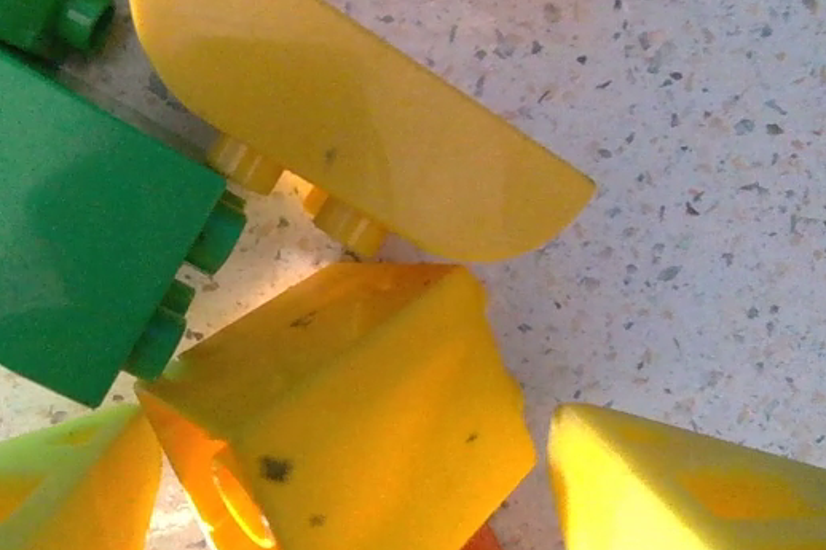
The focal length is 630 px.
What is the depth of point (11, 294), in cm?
7.0
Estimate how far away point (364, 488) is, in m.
0.072
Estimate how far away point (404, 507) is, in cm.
7.6
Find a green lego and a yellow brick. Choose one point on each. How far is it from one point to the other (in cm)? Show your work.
Green lego: at (10, 217), depth ≈ 6.9 cm
Yellow brick: at (343, 432), depth ≈ 7.1 cm
Offset across the image ≈ 4.4 cm
Depth offset = 7.1 - 6.9 = 0.2 cm
Total distance = sqrt(offset across the image^2 + depth offset^2) = sqrt(4.4^2 + 0.2^2) = 4.4 cm
